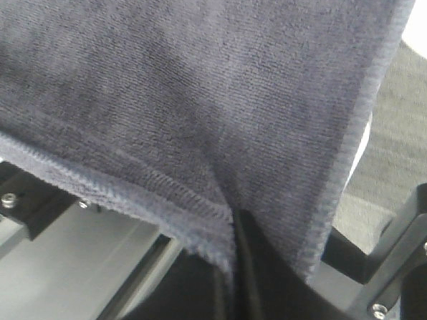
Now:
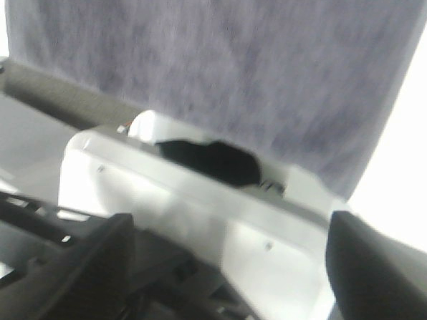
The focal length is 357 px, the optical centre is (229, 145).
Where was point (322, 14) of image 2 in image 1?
out of view
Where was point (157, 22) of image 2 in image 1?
out of view
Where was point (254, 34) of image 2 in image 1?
out of view
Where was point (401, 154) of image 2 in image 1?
out of view
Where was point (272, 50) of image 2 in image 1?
out of view
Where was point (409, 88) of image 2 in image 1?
out of view
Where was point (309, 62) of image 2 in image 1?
out of view
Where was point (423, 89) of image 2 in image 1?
out of view
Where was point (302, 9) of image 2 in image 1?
out of view
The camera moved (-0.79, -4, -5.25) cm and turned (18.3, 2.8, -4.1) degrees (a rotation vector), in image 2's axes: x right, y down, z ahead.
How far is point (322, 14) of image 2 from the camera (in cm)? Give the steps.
Match in image 1: out of view, so can't triangulate
Depth by eye ≈ 21.8 cm
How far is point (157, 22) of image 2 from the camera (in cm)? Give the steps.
Match in image 1: out of view, so can't triangulate
Depth by eye ≈ 25.8 cm
